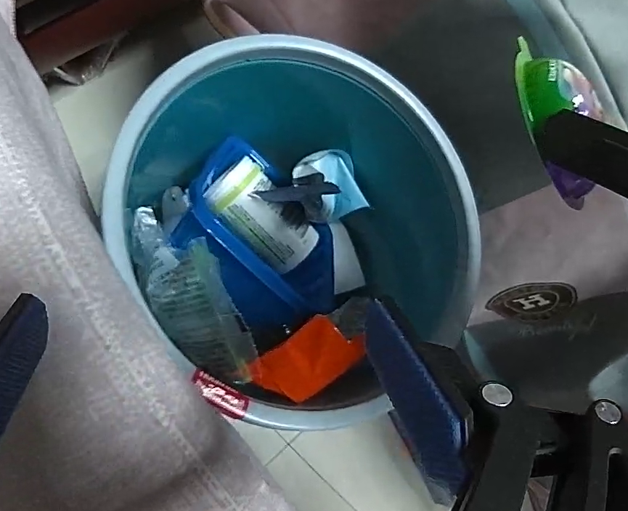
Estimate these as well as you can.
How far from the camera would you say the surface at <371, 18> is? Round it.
Around 31 cm.
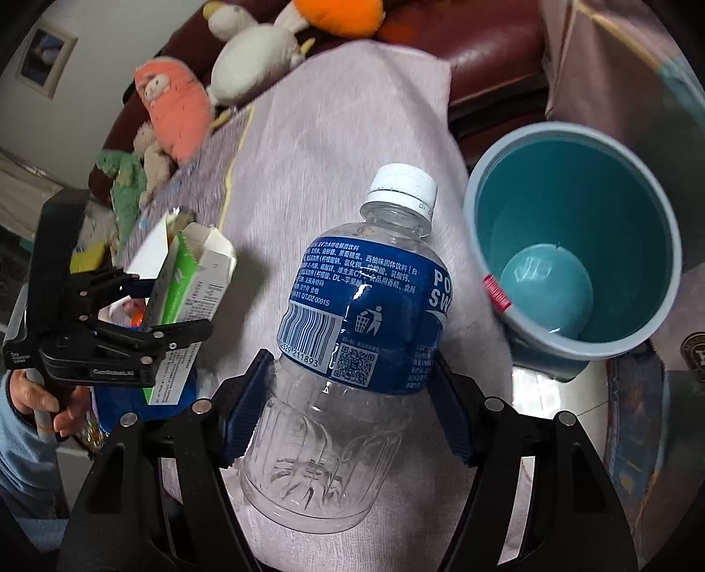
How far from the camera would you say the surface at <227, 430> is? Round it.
Around 7 cm.
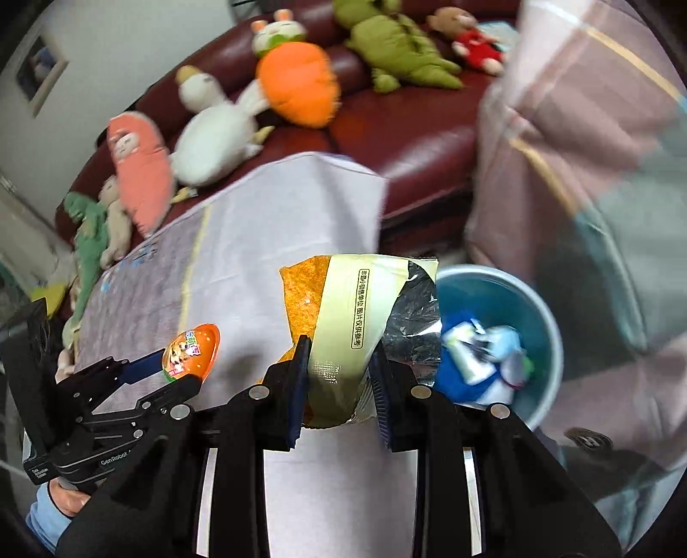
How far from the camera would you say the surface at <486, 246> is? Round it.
Around 36 cm.
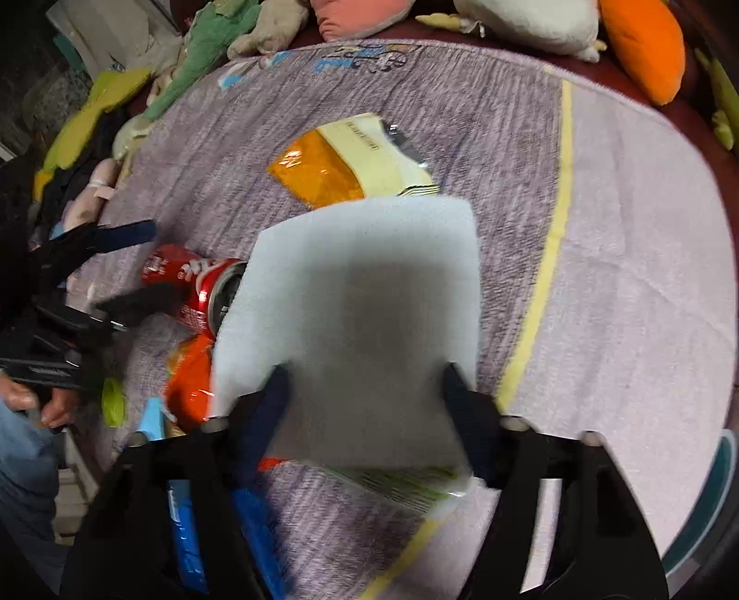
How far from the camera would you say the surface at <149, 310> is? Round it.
Around 12 cm.
